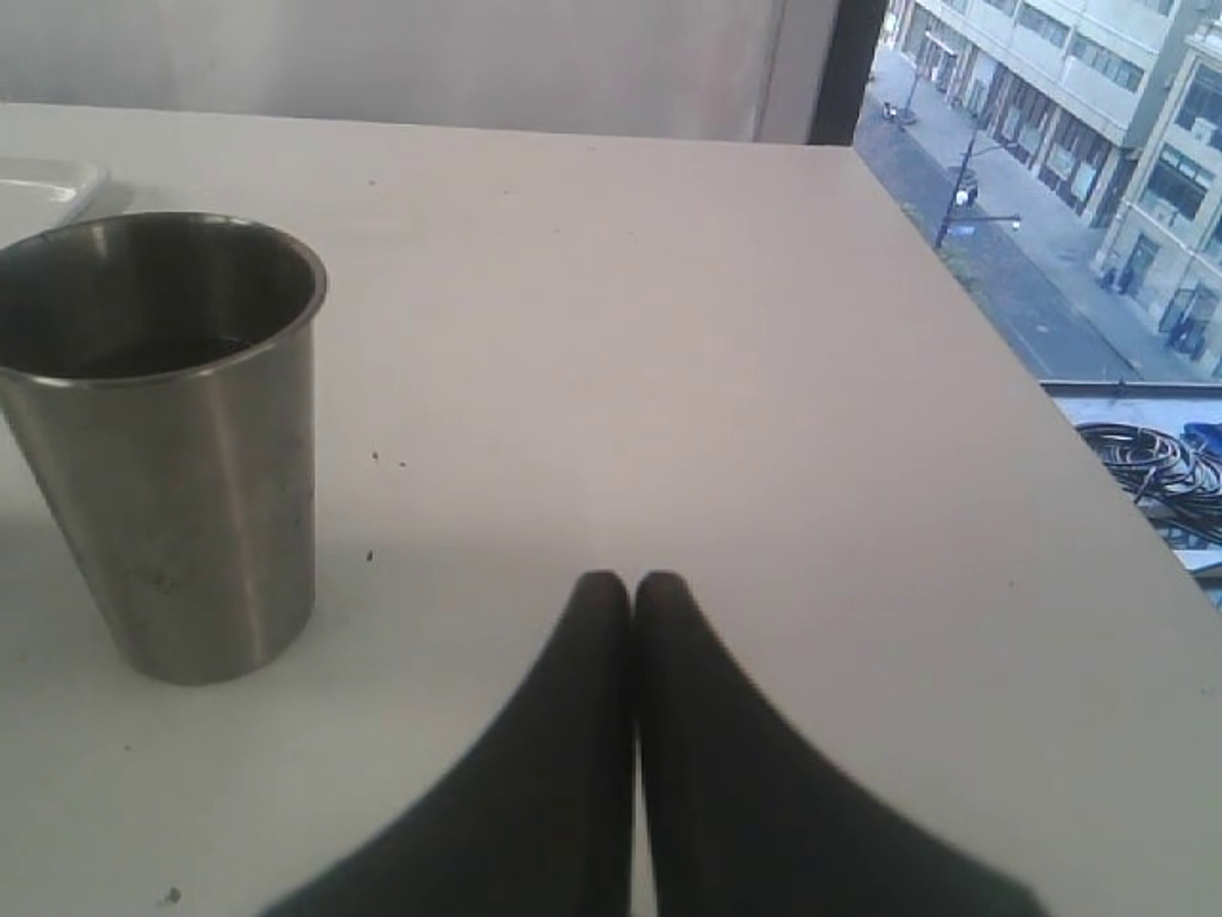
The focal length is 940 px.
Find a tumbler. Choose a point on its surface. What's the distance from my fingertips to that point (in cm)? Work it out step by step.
Where the fingertips would meet: at (621, 683), depth ≈ 12.0 cm
Tumbler: at (163, 440), depth ≈ 23.6 cm
Forward = object depth − fingertip depth = 23.6 − 12.0 = 11.6 cm
Right of the fingertips ≈ -11.2 cm
Down from the fingertips ≈ -2.8 cm
Total distance = √(forward² + right² + down²) = √(11.6² + (-11.2)² + (-2.8)²) = 16.4 cm
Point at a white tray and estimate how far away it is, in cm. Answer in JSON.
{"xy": [41, 191], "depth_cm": 57.3}
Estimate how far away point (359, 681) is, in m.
0.306
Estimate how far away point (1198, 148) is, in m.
1.832
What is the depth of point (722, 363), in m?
0.478
